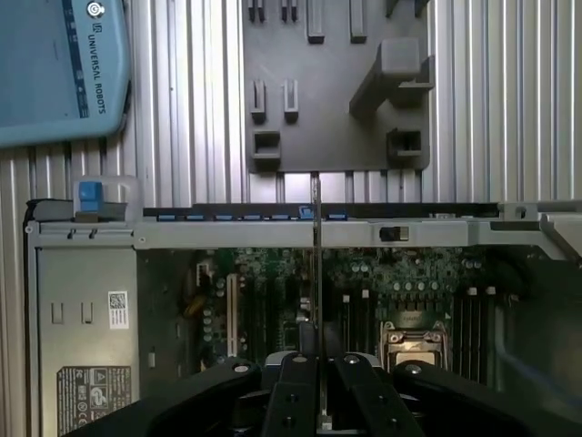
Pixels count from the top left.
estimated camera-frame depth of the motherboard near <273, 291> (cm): 38.9
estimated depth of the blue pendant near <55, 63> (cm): 36.7
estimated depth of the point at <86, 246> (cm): 23.7
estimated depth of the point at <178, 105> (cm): 40.1
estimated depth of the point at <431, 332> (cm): 39.0
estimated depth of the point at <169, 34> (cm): 39.9
